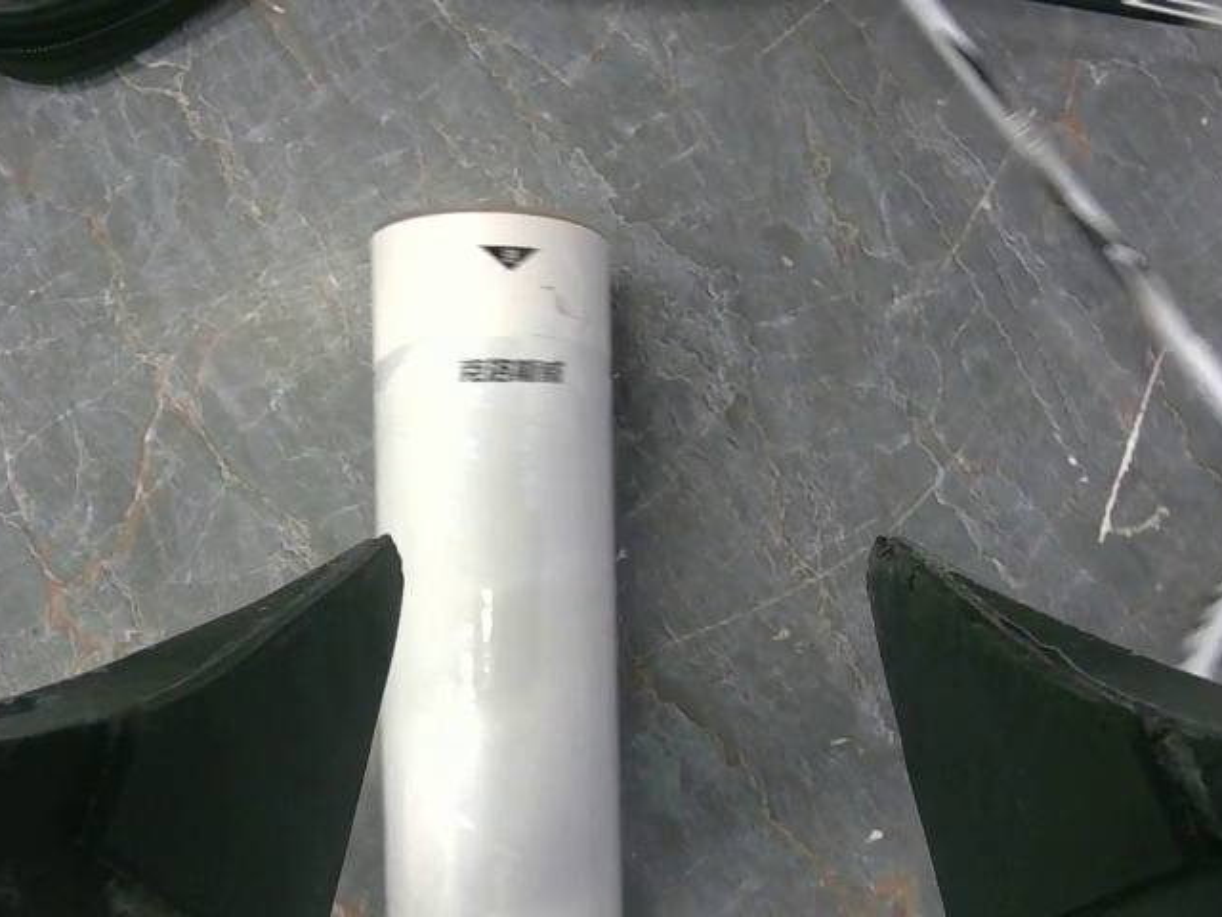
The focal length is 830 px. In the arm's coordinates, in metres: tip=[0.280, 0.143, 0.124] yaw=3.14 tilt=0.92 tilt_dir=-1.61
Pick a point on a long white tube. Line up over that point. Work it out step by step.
Long white tube: pixel (493, 362)
Going straight down, the gripper lands at: (621, 524)
Error right in the image ≈ -0.033 m
Error up in the image ≈ 0.043 m
Image right, in the arm's axes = (cos(yaw), sin(yaw)) = (cos(3.14), sin(3.14)) = (-1.000, 0.002)
Image up, in the arm's axes = (-sin(yaw), cos(yaw)) = (-0.002, -1.000)
Move = error right × image right + error up × image up = -0.033 × (-1.000, 0.002) + 0.043 × (-0.002, -1.000) = (0.033, -0.043) m
New position = tip + move = (0.280, 0.143) + (0.033, -0.043) = (0.313, 0.100) m
Distance to move = √(0.033² + (-0.043)²) = 0.054 m
Lined up before moving (within 0.02 m)? 0.054 ≥ 0.02, so no
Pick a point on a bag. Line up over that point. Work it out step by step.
Bag: pixel (42, 39)
Going straight down, the gripper lands at: (621, 524)
Error right in the image ≈ -0.178 m
Error up in the image ≈ 0.149 m
Image right, in the arm's axes = (cos(yaw), sin(yaw)) = (cos(3.14), sin(3.14)) = (-1.000, 0.002)
Image up, in the arm's axes = (-sin(yaw), cos(yaw)) = (-0.002, -1.000)
Move = error right × image right + error up × image up = -0.178 × (-1.000, 0.002) + 0.149 × (-0.002, -1.000) = (0.178, -0.149) m
New position = tip + move = (0.280, 0.143) + (0.178, -0.149) = (0.458, -0.006) m
Distance to move = √(0.178² + (-0.149)²) = 0.232 m
Lined up before moving (within 0.02 m)? 0.232 ≥ 0.02, so no
